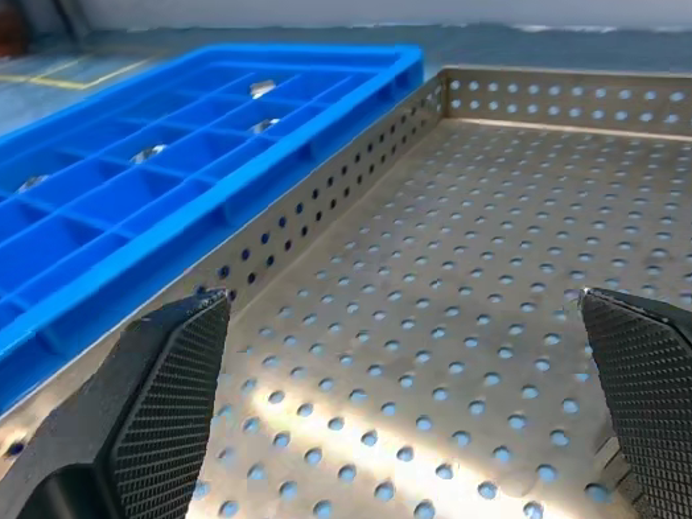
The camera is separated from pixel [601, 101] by 35.9 centimetres.
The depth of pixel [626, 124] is 36.1 centimetres.
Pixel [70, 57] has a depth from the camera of 82.7 centimetres.
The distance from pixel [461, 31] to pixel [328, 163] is 38.1 centimetres.
